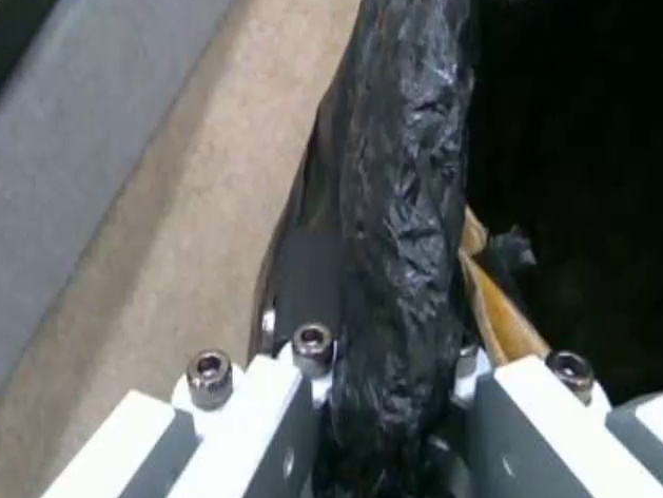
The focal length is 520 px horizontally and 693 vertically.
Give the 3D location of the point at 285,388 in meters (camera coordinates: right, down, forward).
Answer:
(-0.008, 0.018, 0.090)

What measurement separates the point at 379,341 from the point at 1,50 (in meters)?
0.375

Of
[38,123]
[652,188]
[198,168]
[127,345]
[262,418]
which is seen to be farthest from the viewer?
[198,168]

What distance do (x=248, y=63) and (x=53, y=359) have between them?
32.6 centimetres

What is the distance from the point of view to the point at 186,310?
50.8 centimetres

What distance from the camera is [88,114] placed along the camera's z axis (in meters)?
0.467

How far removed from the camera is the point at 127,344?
50.0 centimetres

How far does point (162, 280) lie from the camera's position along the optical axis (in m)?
0.522

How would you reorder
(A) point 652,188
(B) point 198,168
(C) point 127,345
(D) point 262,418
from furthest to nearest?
1. (B) point 198,168
2. (C) point 127,345
3. (A) point 652,188
4. (D) point 262,418

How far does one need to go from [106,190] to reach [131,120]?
61mm

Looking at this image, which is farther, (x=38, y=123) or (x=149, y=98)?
(x=149, y=98)

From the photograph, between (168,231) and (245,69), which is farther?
(245,69)

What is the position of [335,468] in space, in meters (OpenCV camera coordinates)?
(0.001, 0.031, 0.098)

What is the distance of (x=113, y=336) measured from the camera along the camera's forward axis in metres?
0.504

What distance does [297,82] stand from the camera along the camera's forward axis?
60.2cm

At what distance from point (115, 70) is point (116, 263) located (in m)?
0.150

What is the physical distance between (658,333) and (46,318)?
1.688 feet

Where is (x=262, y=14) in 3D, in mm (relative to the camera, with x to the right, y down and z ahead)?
(-88, -226, 648)

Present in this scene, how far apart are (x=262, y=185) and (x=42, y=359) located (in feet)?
0.835

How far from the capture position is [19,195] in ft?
1.384

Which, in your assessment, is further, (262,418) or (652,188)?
(652,188)

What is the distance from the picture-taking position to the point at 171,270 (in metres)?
0.526

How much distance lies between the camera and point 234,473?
77 millimetres
